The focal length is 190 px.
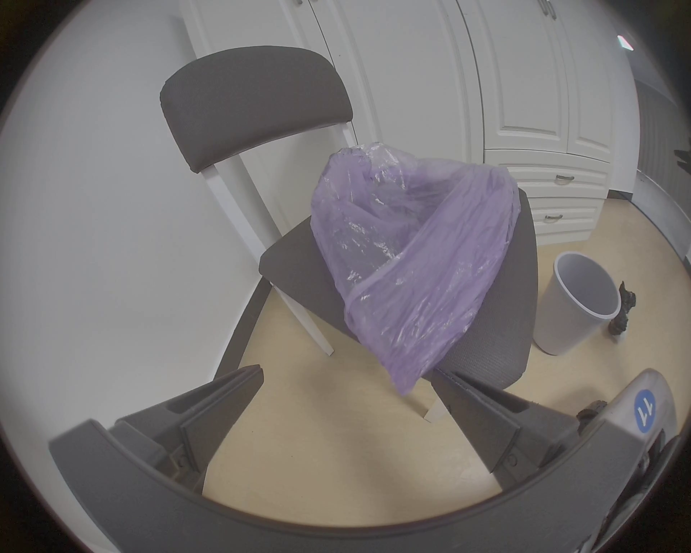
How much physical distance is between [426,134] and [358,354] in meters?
0.717

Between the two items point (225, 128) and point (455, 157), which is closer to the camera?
point (225, 128)

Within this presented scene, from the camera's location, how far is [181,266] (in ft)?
1.642

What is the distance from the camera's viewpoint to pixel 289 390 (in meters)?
0.549

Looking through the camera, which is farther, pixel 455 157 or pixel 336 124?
pixel 455 157

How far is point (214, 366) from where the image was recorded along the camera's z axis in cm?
56.0

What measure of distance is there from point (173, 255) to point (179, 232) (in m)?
0.087

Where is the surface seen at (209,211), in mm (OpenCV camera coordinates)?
(-549, -268, 632)

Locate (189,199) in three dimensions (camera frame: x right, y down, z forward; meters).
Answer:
(-0.573, -0.288, 0.532)

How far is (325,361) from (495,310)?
570mm

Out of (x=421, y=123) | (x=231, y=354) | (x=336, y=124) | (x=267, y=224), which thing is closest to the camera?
(x=336, y=124)

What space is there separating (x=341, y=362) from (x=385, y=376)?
0.152 m

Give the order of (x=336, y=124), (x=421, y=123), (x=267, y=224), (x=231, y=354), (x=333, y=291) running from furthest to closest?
(x=267, y=224), (x=231, y=354), (x=421, y=123), (x=336, y=124), (x=333, y=291)

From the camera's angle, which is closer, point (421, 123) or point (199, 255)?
point (421, 123)

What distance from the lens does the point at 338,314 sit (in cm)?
16.6

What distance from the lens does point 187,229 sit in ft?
1.735

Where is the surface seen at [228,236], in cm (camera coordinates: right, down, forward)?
(-51.2, -18.1, 73.2)

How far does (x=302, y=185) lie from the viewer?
60.1 centimetres

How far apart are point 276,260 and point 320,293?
0.409 feet

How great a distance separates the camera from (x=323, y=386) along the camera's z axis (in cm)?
53.3

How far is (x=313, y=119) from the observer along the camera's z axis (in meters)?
0.305

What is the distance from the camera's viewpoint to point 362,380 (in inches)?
20.35

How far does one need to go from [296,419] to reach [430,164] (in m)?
0.724
